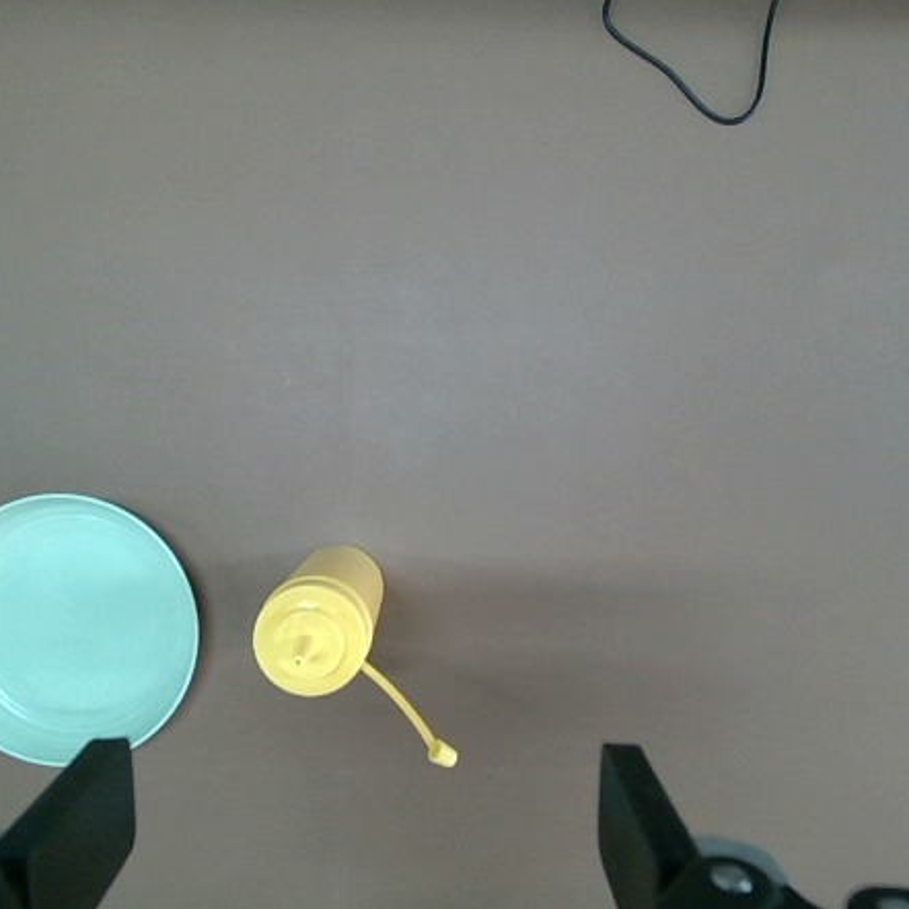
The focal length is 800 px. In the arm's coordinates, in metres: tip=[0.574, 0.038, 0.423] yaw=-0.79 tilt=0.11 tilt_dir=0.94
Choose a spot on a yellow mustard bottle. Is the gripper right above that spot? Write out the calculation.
Yellow mustard bottle: pixel (321, 622)
Going straight down, the gripper lands at: (416, 549)
Gap right in the picture ~ -0.047 m
Gap up in the picture ~ -0.021 m
Picture right, in the arm's axes = (cos(yaw), sin(yaw)) = (cos(-0.79), sin(-0.79)) = (0.704, -0.710)
Picture up, in the arm's axes = (-sin(yaw), cos(yaw)) = (0.710, 0.704)
Move = gap right * picture right + gap up * picture up = -0.047 * (0.704, -0.710) + (-0.021) * (0.710, 0.704) = (-0.048, 0.019) m
New position = tip + move = (0.574, 0.038) + (-0.048, 0.019) = (0.526, 0.057) m
Distance to move = sqrt((-0.048)**2 + 0.019**2) = 0.052 m
Lined up (within 0.02 m)? 0.052 >= 0.02, so no
